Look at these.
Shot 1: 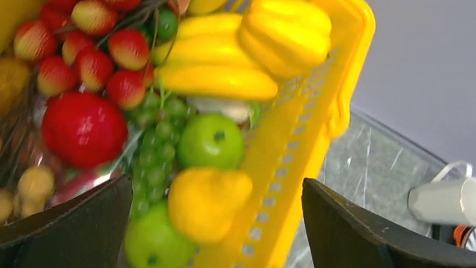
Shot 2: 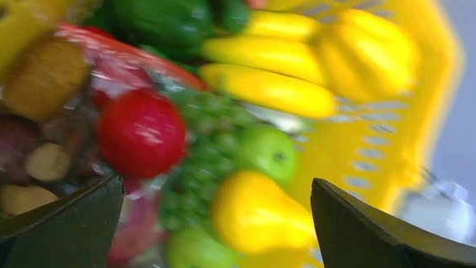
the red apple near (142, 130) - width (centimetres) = 6.7
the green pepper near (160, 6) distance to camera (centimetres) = 28.7
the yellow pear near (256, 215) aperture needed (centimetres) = 7.8
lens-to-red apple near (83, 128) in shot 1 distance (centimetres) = 29.1
